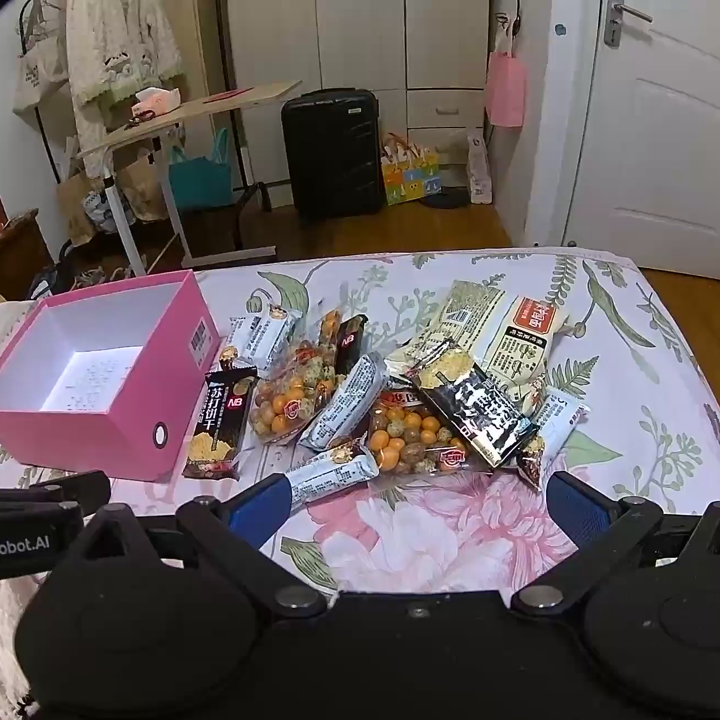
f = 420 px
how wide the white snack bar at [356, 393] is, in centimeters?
3.1 centimeters.
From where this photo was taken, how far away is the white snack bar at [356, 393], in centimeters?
32.7 centimeters.
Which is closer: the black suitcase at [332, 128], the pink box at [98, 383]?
The pink box.
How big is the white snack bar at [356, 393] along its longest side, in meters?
0.092 meters.
